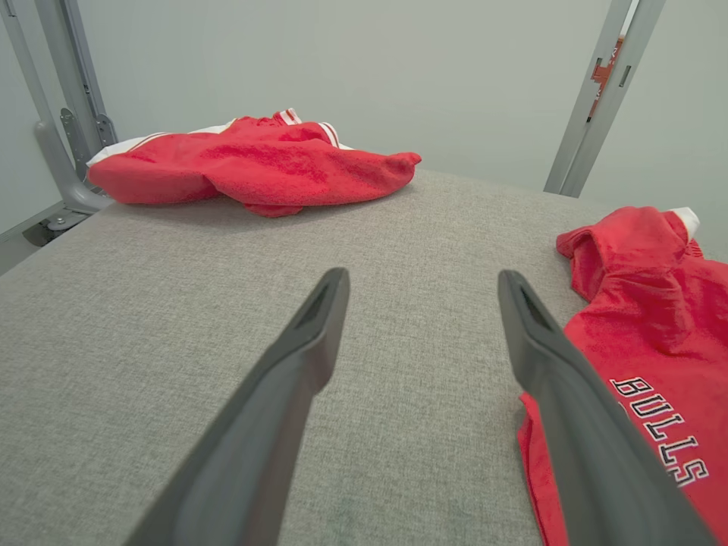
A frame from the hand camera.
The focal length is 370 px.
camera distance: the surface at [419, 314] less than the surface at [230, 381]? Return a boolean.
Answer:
false
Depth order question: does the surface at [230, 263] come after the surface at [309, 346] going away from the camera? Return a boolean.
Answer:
true
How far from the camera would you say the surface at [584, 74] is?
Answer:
Roughly 22.9 in from the viewpoint.
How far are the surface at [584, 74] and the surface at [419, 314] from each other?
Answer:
Approximately 23.9 in.
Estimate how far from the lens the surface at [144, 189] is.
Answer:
Estimated at 12.1 in.
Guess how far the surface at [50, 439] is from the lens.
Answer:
That's 7.2 in.
